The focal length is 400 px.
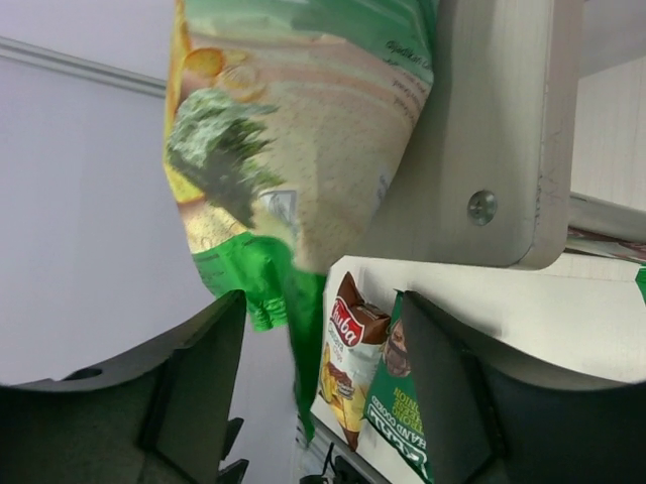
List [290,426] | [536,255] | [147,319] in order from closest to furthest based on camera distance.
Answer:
[536,255] < [147,319] < [290,426]

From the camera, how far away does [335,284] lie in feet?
2.993

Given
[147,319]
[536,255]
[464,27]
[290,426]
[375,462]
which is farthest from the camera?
[290,426]

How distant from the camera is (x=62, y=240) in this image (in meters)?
0.763

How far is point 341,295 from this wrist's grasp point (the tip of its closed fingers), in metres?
0.612

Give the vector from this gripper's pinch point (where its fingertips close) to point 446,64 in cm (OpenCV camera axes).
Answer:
(4.7, -8.9, 0.0)

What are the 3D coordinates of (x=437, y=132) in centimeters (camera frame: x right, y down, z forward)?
(4.3, -4.4, 15.2)

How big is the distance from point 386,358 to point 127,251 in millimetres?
570

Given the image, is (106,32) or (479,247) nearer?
(479,247)

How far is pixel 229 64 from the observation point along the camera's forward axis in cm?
10.2

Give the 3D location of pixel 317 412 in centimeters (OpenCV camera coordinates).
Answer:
(-2.3, 39.5, 93.2)

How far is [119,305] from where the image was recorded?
814 mm

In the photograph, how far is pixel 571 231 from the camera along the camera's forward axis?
14.7cm

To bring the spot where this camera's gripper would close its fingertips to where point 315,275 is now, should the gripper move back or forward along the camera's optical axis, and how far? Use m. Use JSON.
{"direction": "back", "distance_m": 0.060}

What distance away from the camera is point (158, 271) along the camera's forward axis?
84.7cm

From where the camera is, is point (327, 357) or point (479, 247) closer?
point (479, 247)

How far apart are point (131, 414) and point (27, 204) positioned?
862 mm

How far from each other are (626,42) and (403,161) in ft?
1.151

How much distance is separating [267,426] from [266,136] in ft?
3.310

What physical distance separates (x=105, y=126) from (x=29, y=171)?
0.529ft

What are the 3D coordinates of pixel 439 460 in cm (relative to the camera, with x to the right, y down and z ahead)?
(2.9, 5.5, 10.0)

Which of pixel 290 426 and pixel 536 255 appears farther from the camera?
pixel 290 426

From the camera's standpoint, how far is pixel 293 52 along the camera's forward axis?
0.102m

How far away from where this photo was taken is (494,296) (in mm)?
529

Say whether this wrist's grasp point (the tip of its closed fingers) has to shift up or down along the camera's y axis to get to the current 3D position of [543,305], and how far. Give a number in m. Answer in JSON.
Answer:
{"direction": "down", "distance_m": 0.051}

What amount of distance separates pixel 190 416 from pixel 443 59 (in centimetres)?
14.8

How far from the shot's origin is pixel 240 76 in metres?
0.100
